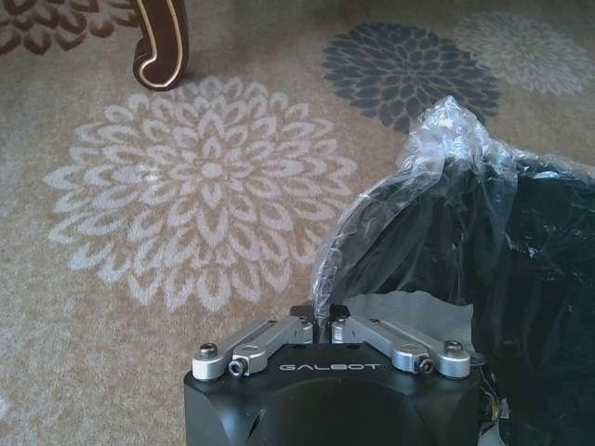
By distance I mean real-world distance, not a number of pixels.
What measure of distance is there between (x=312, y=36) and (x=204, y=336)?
66.5 centimetres

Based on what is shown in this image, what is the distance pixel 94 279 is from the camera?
1.477 feet

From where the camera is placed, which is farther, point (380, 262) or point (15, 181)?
point (15, 181)

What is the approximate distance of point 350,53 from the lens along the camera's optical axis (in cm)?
77.1

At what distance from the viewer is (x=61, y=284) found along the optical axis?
1.450ft

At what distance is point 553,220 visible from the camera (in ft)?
0.713

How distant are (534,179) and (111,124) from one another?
594mm

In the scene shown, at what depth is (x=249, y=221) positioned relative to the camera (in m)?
0.522

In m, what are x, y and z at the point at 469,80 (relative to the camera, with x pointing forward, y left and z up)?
(0.773, -0.362, 0.315)

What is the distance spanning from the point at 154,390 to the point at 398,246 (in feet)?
1.064

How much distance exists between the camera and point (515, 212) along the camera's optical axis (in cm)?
22.1

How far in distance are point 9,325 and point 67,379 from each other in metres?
0.097

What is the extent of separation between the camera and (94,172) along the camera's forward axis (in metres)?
0.534

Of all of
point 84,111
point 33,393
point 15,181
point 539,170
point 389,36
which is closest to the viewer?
point 539,170

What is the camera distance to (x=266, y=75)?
2.291ft

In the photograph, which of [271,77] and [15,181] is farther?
[271,77]

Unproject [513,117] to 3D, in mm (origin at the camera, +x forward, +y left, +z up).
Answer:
(725, -427, 222)

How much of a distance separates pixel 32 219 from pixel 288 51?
1.814 feet

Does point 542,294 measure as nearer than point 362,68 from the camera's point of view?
Yes

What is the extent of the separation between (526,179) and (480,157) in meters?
0.032

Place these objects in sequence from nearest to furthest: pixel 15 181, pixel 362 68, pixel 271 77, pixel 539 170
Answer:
pixel 539 170 < pixel 15 181 < pixel 271 77 < pixel 362 68

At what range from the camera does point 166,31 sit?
561mm

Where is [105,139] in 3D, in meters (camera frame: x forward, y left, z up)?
(0.569, 0.303, 0.139)
